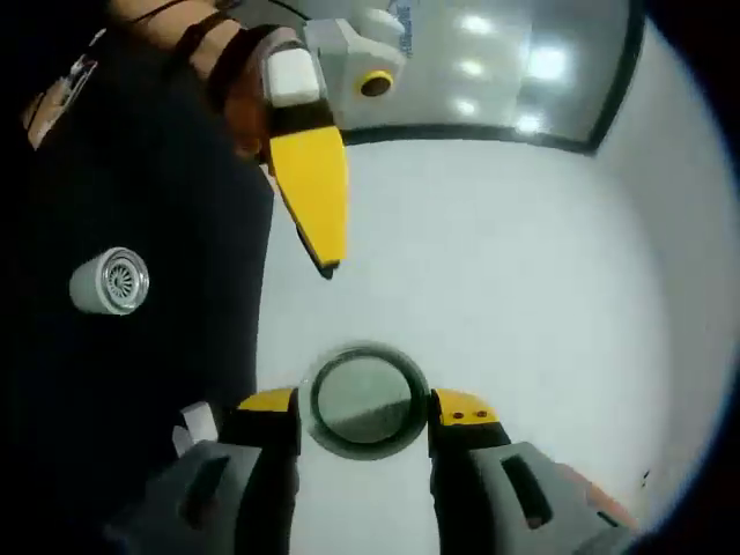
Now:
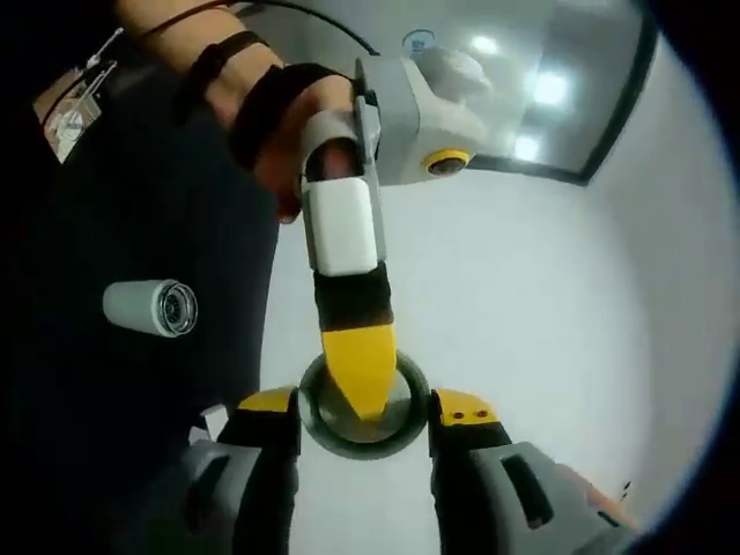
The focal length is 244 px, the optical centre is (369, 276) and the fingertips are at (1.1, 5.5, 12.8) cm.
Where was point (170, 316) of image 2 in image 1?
[120, 290]
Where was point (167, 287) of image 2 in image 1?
[116, 256]
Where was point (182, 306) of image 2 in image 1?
[134, 280]
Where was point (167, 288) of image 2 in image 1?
[113, 257]
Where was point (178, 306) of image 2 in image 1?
[131, 280]
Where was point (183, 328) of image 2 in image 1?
[134, 303]
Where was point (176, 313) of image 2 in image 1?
[129, 288]
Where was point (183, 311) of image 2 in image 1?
[135, 285]
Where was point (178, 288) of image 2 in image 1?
[127, 257]
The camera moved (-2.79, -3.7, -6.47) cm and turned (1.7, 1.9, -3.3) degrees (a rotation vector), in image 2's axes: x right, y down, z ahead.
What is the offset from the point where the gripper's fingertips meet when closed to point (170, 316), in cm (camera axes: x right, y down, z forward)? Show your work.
Match in image 1: (120, 290)
Lens distortion: too large to triangulate
Depth by eye ≈ 18.2 cm
Right of the camera ≈ -19.9 cm
Down from the camera ≈ 4.0 cm
From the fingertips = (right, down, depth) − fingertips = (-19.9, 4.0, 18.2) − (1.1, 5.5, 12.8) = (-21.0, -1.5, 5.4) cm
Between the fingers? no
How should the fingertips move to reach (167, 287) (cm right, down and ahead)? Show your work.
Match in image 1: (116, 256)
Lens distortion: too large to triangulate
Depth by eye ≈ 18.2 cm
Right of the camera ≈ -20.3 cm
Down from the camera ≈ 1.1 cm
From the fingertips = (right, down, depth) − fingertips = (-20.3, 1.1, 18.2) − (1.1, 5.5, 12.8) = (-21.4, -4.4, 5.4) cm
Between the fingers? no
